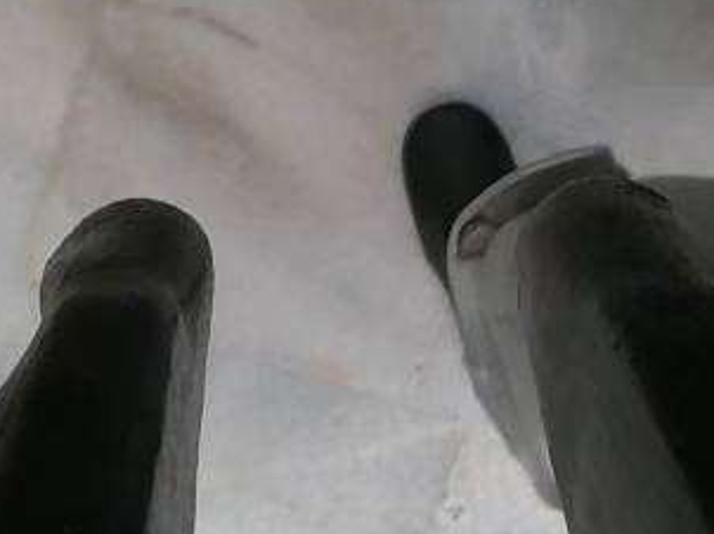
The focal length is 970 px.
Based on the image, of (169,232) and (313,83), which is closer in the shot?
(169,232)

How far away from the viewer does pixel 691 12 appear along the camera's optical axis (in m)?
0.564

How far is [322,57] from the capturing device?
57.2cm

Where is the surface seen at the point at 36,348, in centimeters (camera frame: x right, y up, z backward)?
(-2.4, -0.6, -7.3)

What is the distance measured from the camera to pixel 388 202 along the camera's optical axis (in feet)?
1.932

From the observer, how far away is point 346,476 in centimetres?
62.7

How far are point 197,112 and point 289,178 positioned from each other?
0.069 meters

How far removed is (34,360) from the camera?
0.234ft

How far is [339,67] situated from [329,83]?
11mm

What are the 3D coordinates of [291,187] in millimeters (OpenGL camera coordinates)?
(-40, 49, -588)

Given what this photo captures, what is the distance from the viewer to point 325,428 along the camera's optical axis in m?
0.621

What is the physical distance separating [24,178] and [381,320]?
0.787 ft

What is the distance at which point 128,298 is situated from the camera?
78mm

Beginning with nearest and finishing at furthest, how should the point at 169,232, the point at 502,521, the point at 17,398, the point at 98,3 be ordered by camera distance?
the point at 17,398 < the point at 169,232 < the point at 98,3 < the point at 502,521

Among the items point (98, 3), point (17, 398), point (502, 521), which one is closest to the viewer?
point (17, 398)

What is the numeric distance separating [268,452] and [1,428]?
0.571 m

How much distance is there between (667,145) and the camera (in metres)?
0.581

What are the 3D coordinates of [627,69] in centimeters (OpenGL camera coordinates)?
(15.9, 11.7, -57.2)

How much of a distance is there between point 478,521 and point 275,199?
242 mm

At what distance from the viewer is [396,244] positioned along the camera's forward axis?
594mm

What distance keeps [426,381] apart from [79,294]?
1.780 feet

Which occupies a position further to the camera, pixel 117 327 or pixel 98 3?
pixel 98 3

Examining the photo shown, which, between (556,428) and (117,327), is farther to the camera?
(556,428)
